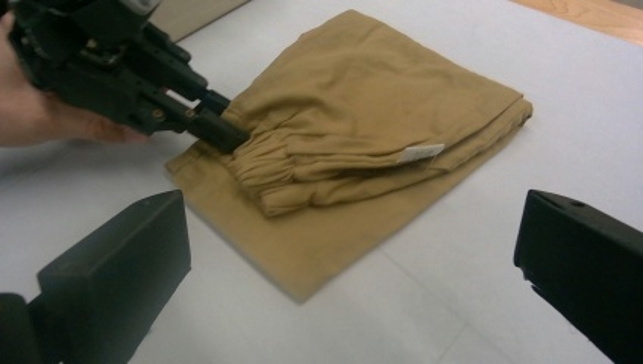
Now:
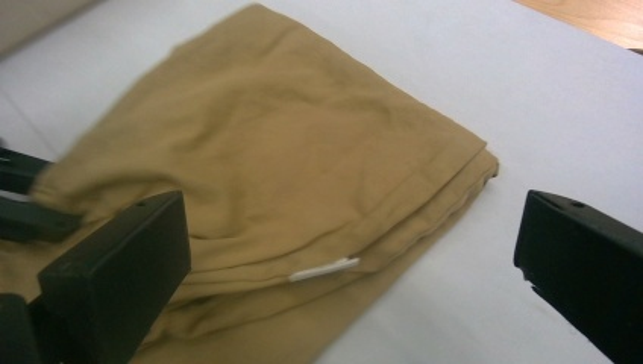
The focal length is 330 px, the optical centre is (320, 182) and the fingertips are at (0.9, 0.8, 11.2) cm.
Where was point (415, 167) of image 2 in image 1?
[472, 109]
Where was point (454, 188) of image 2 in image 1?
[501, 120]
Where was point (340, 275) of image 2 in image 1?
[425, 168]
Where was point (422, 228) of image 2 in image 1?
[480, 143]
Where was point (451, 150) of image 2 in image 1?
[497, 98]
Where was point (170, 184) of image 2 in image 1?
[315, 106]
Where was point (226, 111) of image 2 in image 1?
[343, 70]
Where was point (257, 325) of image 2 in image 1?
[369, 200]
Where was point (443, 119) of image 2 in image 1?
[490, 81]
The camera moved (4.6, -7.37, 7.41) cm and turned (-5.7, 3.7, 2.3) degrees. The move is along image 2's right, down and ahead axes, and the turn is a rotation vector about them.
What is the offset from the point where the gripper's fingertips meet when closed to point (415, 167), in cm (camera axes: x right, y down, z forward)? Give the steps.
Same point in image 1: (472, 109)
Lens distortion: small
Without the rotation = (472, 109) rotated by (5.7, -3.7, -2.3) degrees = (447, 70)
Shift in y = 70 - 167 = -97 px
Pixels from centre = 70 - 182 = -112 px
Depth = (focal length * move down - pixels from centre * move ahead) / shift = (330 * (-7.37) - (-112) * 7.41) / (-97) = (-2432.1 - (-829.92)) / (-97) = -1602.18 / (-97) = 16.5 cm
Right of the camera = (x - centre x) * depth / focal length = (415 - 320) * 16.5 / 330 = 4.8 cm
Down from the camera = (y - centre y) * depth / focal length = (167 - 182) * 16.5 / 330 = -0.8 cm
Offset = (right, down, depth) - fingertips = (4.8, -0.8, 16.5) - (0.9, 0.8, 11.2) = (3.9, -1.6, 5.3) cm
Is that point where the fingertips would close? no
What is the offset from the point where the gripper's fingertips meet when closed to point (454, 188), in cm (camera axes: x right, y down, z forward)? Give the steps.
Same point in image 1: (501, 120)
Lens distortion: small
Without the rotation = (501, 120) rotated by (5.7, -3.7, -2.3) degrees = (475, 81)
Shift in y = 81 - 188 = -107 px
Pixels from centre = 81 - 182 = -101 px
Depth = (focal length * move down - pixels from centre * move ahead) / shift = (330 * (-7.37) - (-101) * 7.41) / (-107) = (-2432.1 - (-748.41)) / (-107) = -1683.69 / (-107) = 15.7 cm
Right of the camera = (x - centre x) * depth / focal length = (454 - 320) * 15.7 / 330 = 6.4 cm
Down from the camera = (y - centre y) * depth / focal length = (188 - 182) * 15.7 / 330 = 0.3 cm
Offset = (right, down, depth) - fingertips = (6.4, 0.3, 15.7) - (0.9, 0.8, 11.2) = (5.5, -0.5, 4.5) cm
Is that point where the fingertips would close? no
